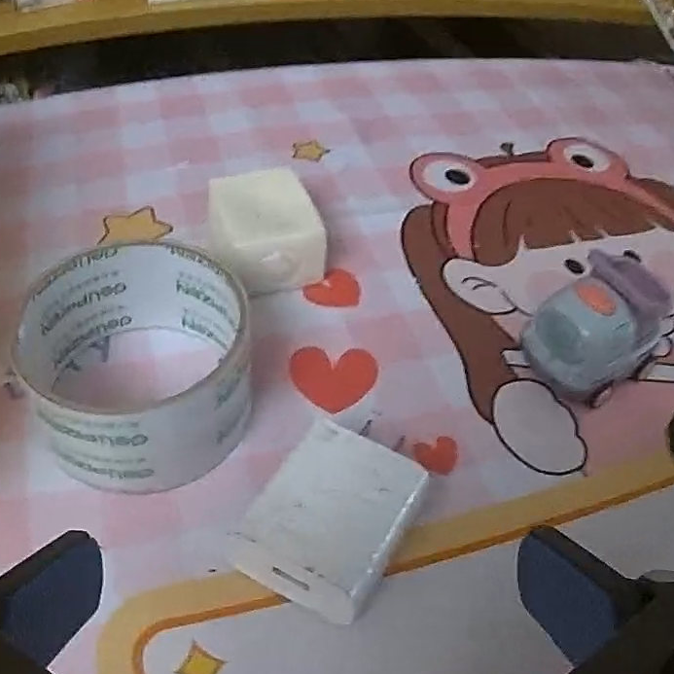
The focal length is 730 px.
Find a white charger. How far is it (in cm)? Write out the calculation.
Location: (320, 535)
Edge pixels: (283, 595), (367, 438)
Size in the image = sqrt((367 - 283)**2 + (595 - 438)**2) = 178 px
True size ~ 5.5 cm
Depth = focal length * true size / size in the image = 730 * 5.5 / 178 = 22.6 cm
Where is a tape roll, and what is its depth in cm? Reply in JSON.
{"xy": [115, 290], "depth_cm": 27.2}
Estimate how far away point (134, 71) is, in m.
0.52
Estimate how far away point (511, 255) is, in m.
0.33
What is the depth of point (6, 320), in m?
0.29
